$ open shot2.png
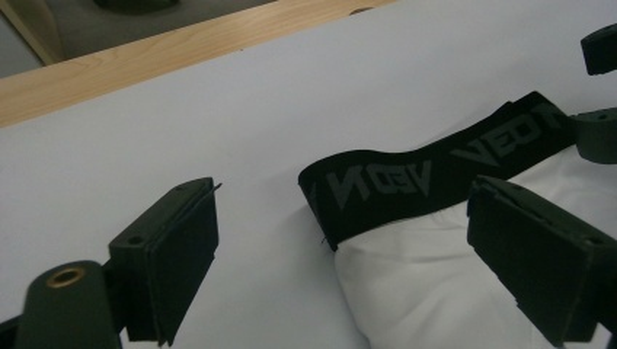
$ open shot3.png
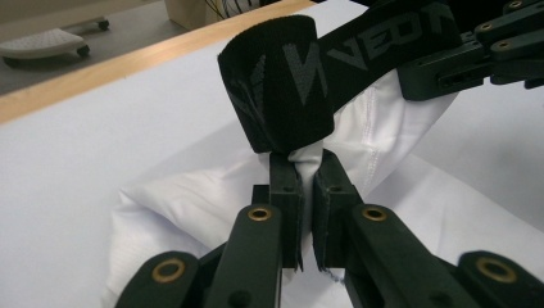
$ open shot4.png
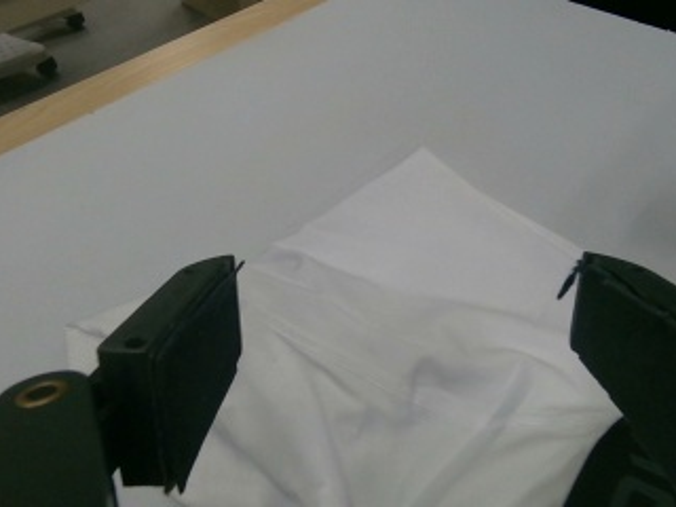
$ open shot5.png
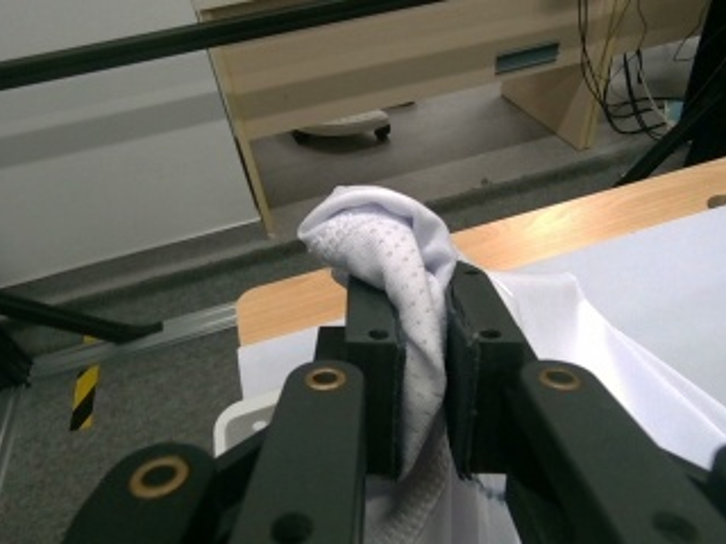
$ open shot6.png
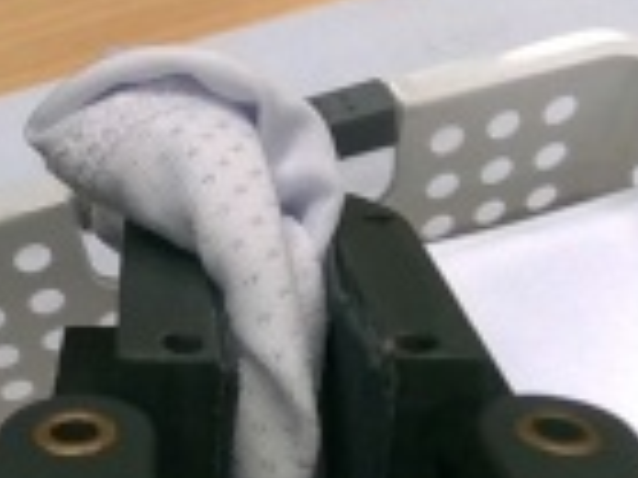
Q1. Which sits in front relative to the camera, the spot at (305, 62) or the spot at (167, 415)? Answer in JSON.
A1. {"result": "spot at (167, 415)"}

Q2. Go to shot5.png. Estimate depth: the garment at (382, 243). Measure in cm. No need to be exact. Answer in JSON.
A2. {"result_cm": 10}

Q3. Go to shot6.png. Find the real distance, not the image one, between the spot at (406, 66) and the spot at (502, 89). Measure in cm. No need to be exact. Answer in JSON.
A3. {"result_cm": 12}

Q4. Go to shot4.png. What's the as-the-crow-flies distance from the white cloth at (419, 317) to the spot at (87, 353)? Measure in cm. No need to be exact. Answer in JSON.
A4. {"result_cm": 17}

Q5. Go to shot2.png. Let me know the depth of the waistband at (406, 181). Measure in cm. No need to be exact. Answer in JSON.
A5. {"result_cm": 15}

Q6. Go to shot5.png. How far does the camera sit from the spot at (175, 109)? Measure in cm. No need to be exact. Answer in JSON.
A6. {"result_cm": 125}

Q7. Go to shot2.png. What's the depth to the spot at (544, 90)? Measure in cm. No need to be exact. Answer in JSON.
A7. {"result_cm": 23}

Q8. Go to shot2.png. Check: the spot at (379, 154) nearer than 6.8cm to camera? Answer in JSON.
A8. {"result": false}

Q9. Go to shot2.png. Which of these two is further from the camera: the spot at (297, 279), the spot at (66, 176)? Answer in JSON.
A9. {"result": "spot at (66, 176)"}

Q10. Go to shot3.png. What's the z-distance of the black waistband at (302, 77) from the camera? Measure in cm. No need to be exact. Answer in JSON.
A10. {"result_cm": 8}

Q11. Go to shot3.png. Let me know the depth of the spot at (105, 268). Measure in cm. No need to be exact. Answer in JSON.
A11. {"result_cm": 18}

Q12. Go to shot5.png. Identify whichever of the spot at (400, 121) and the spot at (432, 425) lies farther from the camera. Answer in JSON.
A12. {"result": "spot at (400, 121)"}

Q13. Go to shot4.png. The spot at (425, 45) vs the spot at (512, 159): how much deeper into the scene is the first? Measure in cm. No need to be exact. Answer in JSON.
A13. {"result_cm": 10}

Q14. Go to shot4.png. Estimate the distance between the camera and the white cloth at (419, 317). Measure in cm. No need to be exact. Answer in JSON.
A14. {"result_cm": 23}

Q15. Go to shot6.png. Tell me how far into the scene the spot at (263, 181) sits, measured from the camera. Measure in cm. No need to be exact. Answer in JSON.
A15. {"result_cm": 10}

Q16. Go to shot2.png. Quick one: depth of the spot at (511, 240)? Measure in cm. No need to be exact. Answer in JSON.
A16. {"result_cm": 8}

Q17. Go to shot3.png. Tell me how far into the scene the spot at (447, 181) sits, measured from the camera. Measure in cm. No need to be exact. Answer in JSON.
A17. {"result_cm": 22}

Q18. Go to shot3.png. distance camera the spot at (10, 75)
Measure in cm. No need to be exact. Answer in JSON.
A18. {"result_cm": 140}

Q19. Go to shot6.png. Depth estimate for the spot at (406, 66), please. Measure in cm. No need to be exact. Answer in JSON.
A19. {"result_cm": 36}

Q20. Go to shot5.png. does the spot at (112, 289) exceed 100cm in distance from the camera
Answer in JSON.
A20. {"result": true}

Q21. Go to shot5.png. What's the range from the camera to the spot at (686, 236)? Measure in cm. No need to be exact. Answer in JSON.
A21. {"result_cm": 48}

